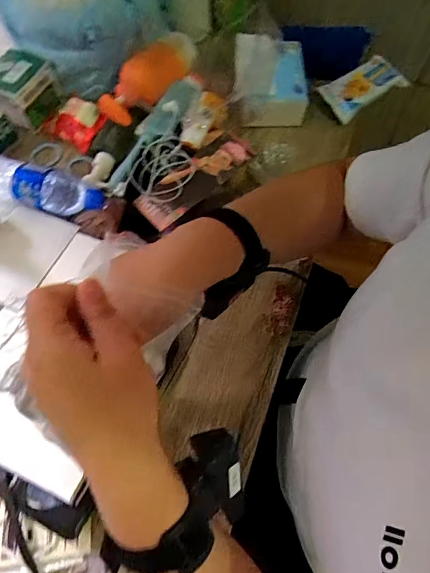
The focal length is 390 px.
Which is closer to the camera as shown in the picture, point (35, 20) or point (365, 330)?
point (365, 330)

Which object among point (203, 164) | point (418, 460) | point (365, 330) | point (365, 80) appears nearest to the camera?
point (418, 460)

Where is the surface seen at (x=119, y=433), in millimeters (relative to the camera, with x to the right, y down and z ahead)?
(-58, 89, 235)

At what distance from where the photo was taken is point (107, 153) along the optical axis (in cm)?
58.4

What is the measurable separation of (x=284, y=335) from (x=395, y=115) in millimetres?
449

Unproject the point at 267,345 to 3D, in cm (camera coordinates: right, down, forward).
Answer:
(6.6, 7.3, 48.7)

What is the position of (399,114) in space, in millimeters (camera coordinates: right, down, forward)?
(315, -294, 665)

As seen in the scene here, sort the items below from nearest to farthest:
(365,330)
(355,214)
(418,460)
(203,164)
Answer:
(418,460)
(365,330)
(355,214)
(203,164)

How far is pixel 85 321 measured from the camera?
0.24 metres

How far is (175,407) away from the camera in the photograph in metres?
0.45

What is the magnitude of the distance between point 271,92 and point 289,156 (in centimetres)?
10.1

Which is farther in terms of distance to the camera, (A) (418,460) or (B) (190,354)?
(B) (190,354)

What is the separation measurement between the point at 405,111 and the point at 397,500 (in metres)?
0.65

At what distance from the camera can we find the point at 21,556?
0.38 metres

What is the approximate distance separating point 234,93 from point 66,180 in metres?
0.28

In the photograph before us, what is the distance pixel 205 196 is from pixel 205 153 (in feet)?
0.22

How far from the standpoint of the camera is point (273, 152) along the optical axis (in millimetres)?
596

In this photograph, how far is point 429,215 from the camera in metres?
0.31

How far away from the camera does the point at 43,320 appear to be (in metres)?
0.23

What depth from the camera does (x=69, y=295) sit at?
24.2 centimetres

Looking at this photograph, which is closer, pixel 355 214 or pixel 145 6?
pixel 355 214

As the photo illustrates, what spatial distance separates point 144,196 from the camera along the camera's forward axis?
0.54m

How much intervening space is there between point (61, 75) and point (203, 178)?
32.1 cm
